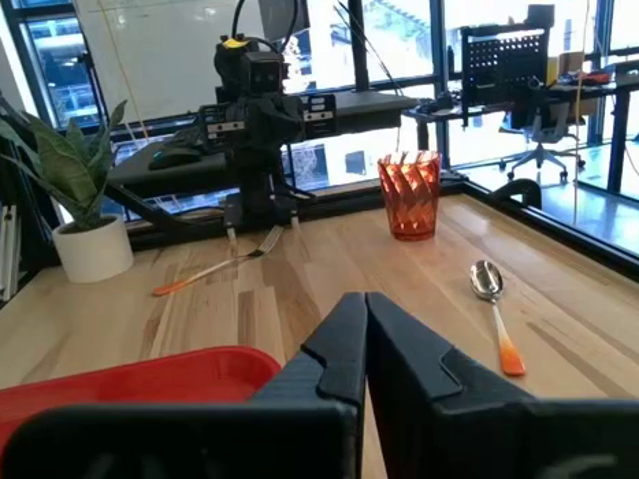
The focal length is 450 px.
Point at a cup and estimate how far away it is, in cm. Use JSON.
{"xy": [407, 169], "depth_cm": 61.1}
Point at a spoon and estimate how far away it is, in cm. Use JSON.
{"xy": [486, 278], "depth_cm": 48.0}
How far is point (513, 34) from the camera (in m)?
2.389
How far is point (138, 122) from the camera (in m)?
3.179
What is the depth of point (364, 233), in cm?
68.0
